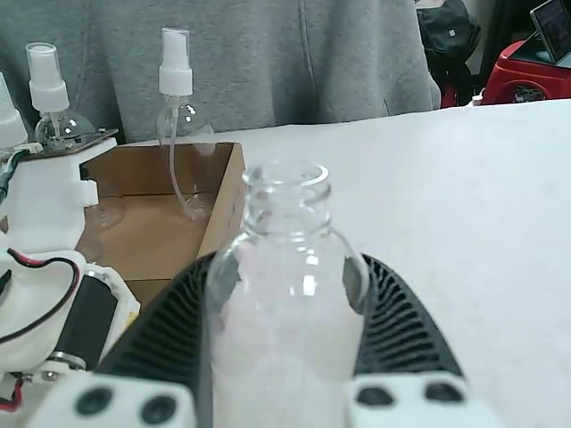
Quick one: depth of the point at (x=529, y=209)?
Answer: 0.335 m.
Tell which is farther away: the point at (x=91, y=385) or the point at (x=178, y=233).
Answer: The point at (x=178, y=233) is more distant.
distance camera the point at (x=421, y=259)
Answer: That's 0.296 m.
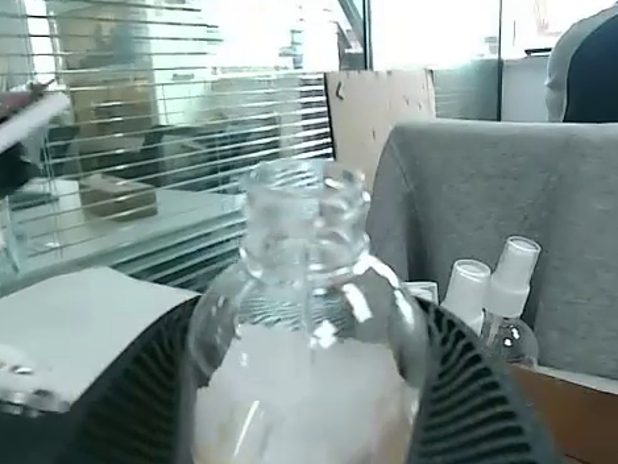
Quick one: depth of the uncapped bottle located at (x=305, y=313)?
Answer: 0.103 m.
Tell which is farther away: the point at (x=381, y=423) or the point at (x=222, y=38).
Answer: The point at (x=222, y=38) is more distant.
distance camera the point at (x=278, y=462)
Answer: That's 0.103 m.
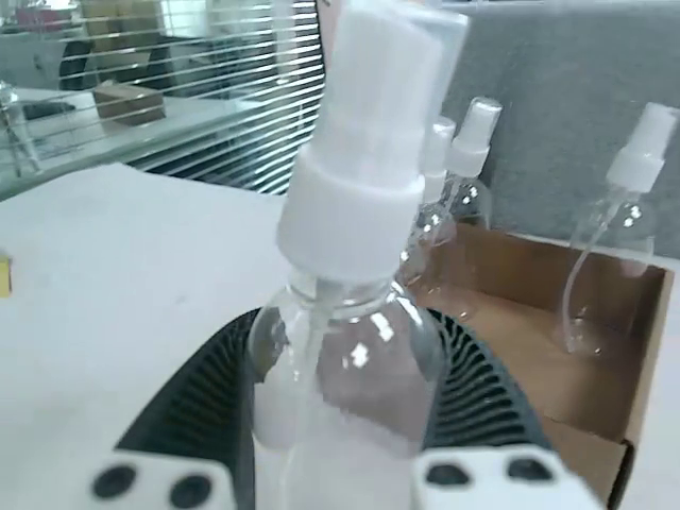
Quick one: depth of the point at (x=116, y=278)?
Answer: 0.421 m.
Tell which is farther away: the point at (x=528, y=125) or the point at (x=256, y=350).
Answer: The point at (x=528, y=125) is more distant.
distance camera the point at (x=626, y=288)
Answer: That's 0.309 m.
